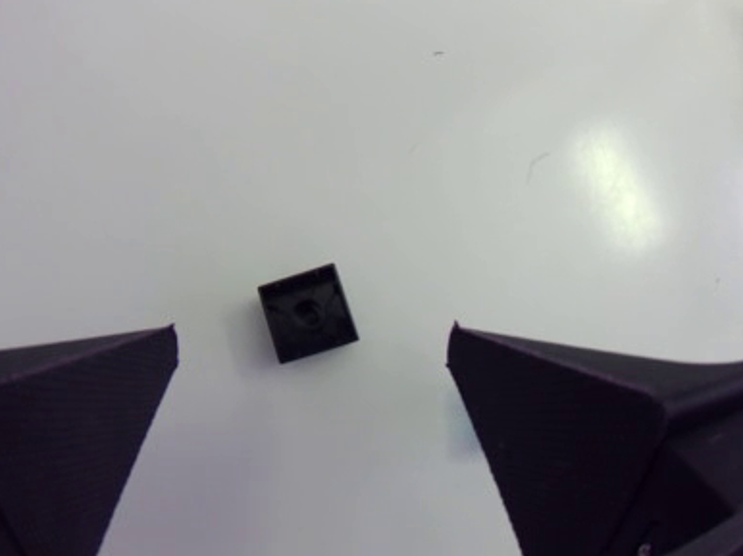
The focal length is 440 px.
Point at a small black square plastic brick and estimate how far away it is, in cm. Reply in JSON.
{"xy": [310, 322], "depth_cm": 16.6}
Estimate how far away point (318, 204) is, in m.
0.20
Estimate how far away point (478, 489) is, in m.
0.16
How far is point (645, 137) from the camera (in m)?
0.19
